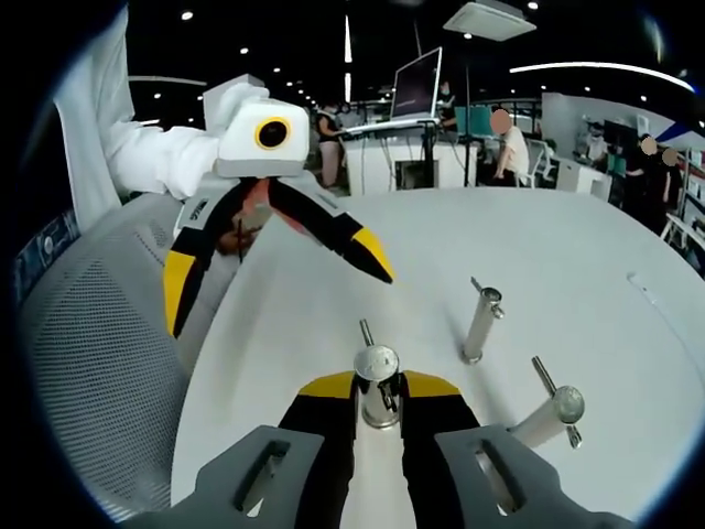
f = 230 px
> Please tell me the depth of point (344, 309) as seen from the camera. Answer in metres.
Somewhere near 0.216 metres.
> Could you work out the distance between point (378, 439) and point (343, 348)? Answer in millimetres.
79 millimetres or so.
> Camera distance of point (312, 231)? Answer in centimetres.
19.5 centimetres.
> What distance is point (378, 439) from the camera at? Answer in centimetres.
Approximately 11.4 centimetres.
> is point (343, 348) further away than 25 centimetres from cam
no
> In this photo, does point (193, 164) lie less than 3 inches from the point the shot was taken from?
no
